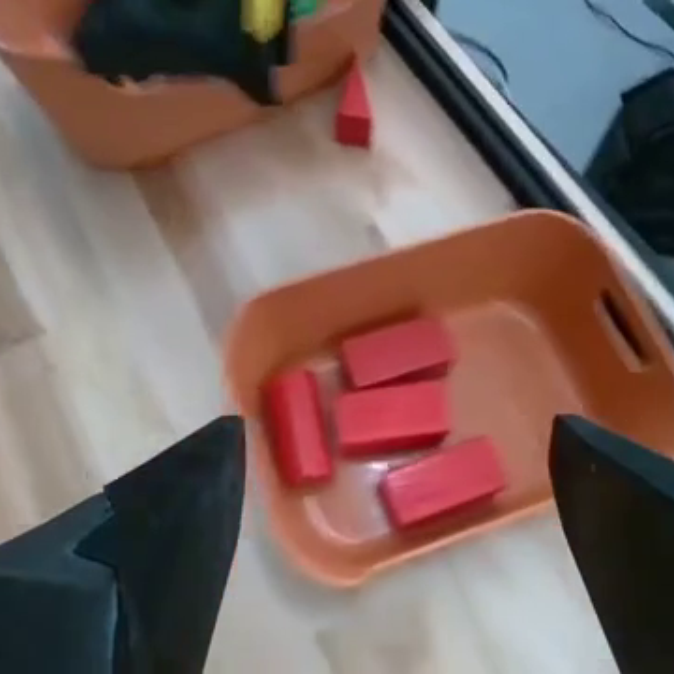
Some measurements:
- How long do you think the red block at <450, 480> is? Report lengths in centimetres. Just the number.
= 6.5
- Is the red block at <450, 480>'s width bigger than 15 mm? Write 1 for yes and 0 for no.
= 1
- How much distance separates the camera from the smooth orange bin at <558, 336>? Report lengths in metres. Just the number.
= 0.364
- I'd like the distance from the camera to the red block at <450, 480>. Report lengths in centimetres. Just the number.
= 31.3
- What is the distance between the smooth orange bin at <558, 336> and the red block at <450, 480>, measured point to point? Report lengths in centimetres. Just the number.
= 11.7
